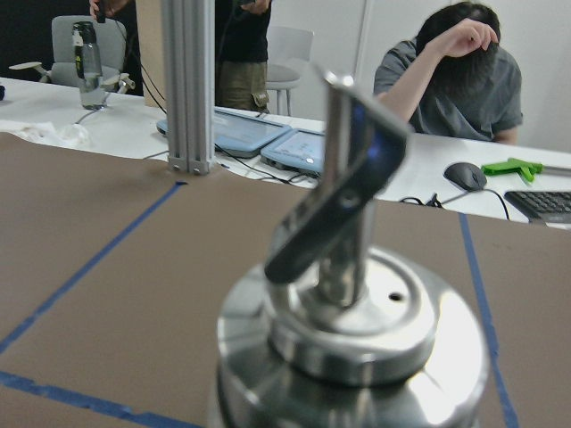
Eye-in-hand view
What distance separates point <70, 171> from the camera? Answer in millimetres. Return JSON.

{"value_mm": 613}

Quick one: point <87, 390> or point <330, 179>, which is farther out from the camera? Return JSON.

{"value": "point <87, 390>"}

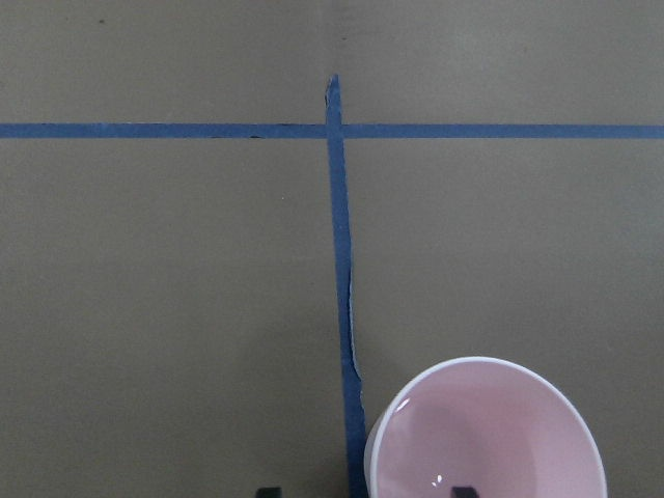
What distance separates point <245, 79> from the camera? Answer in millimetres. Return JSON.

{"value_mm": 298}

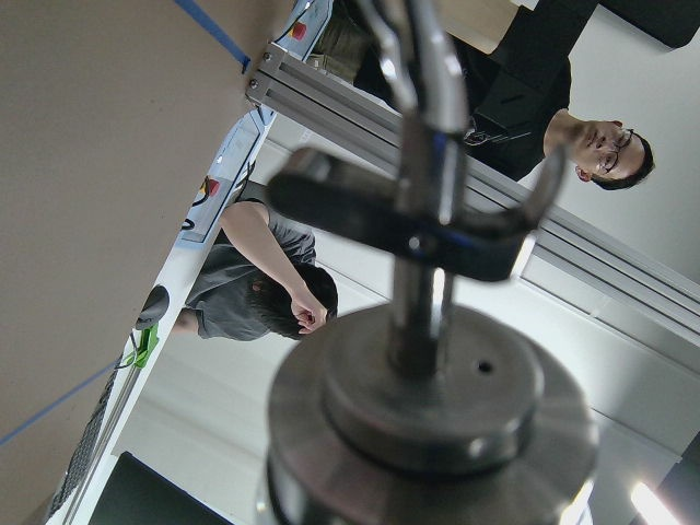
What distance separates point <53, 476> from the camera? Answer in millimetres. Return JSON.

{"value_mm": 640}

